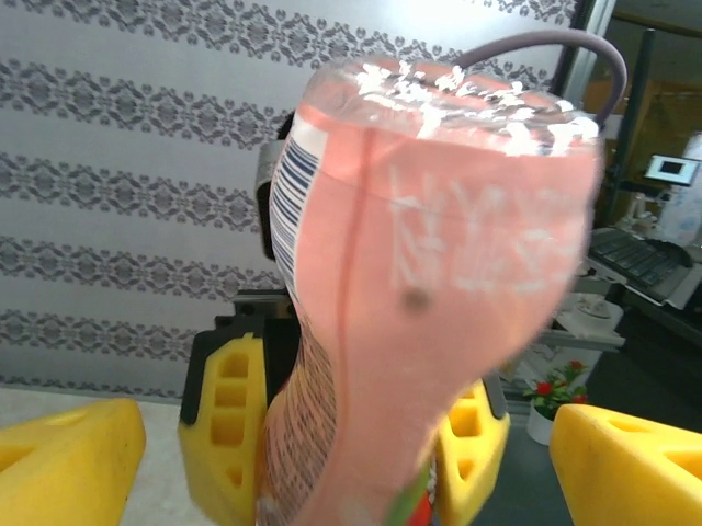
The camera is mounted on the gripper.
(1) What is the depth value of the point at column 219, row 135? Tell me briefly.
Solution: Somewhere near 662 millimetres.
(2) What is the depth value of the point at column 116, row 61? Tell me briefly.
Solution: Somewhere near 610 millimetres.
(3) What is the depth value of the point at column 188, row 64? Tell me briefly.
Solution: Somewhere near 621 millimetres.
